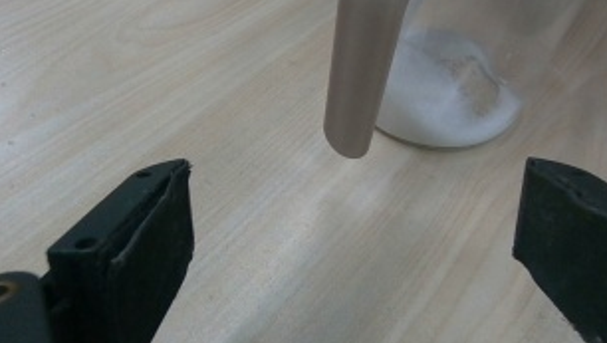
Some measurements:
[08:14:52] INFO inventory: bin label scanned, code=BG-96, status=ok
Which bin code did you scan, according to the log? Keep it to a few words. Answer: BG-96
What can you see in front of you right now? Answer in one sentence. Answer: A beige rod-like handle with a rounded end and a translucent whitish container stand on a pale wood-grain surface, with my two gripper fingers at the sides.
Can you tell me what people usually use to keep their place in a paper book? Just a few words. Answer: A bookmark
For this image, determine the depth of the beige handle at (x=362, y=40). (in millimetres) Answer: Depth: 111 mm.
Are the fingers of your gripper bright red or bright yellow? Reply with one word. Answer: Black
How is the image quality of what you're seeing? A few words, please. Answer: Soft, slightly blurry and low-resolution
